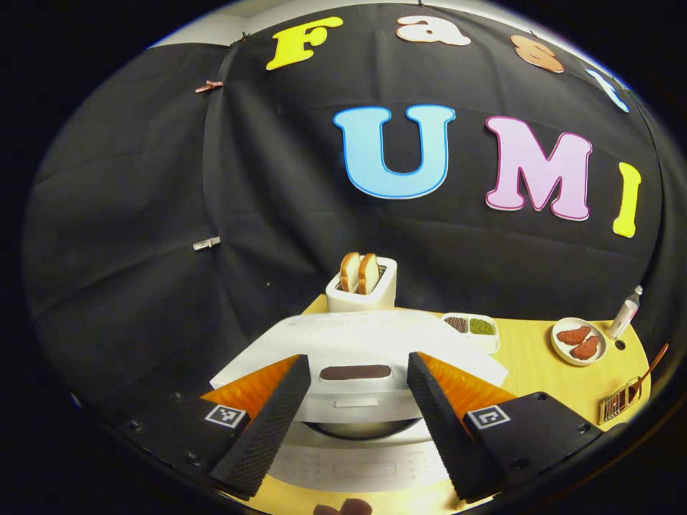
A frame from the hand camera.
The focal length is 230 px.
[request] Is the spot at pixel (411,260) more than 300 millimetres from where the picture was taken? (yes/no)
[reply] Yes
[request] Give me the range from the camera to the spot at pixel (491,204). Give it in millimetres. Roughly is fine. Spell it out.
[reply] Four hundred ninety-six millimetres
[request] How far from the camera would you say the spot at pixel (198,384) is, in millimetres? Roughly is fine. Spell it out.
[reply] Six hundred eighty-six millimetres
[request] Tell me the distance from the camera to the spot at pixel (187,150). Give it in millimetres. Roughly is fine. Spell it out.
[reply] Five hundred eighty-six millimetres
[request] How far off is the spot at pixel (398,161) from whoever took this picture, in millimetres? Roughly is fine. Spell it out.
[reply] Five hundred thirty-eight millimetres
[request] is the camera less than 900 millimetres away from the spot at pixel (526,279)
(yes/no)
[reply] Yes
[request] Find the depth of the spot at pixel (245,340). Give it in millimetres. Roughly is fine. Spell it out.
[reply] Nine hundred twenty-three millimetres
